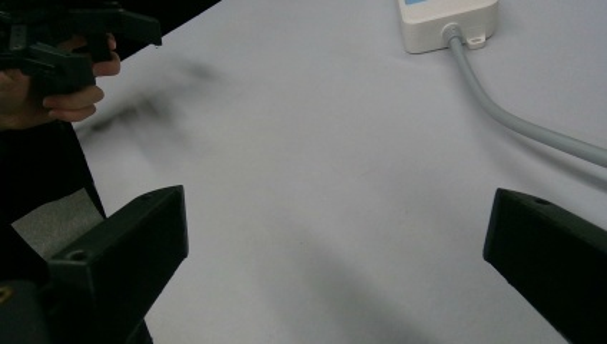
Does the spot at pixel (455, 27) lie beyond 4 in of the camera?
yes

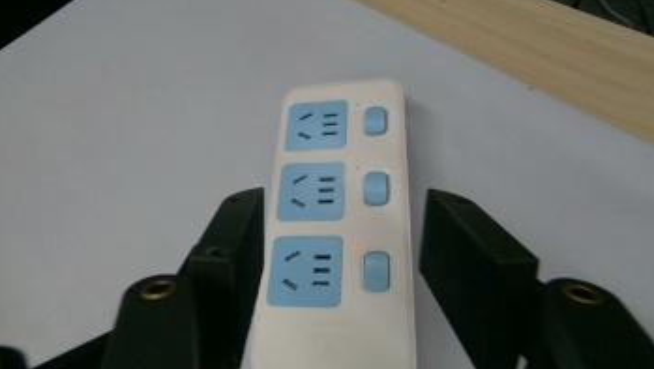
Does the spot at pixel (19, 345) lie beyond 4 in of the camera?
yes

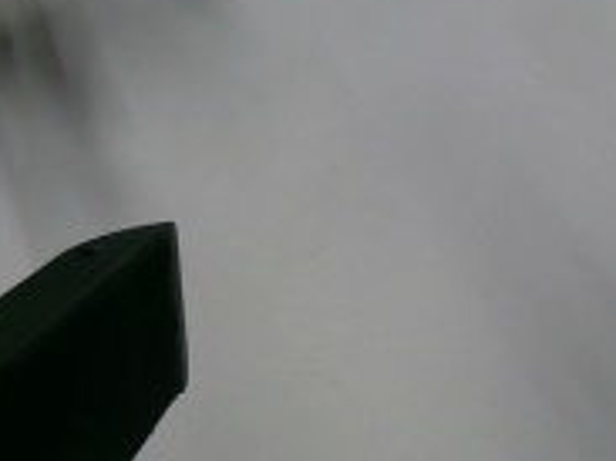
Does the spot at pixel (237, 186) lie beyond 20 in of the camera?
no

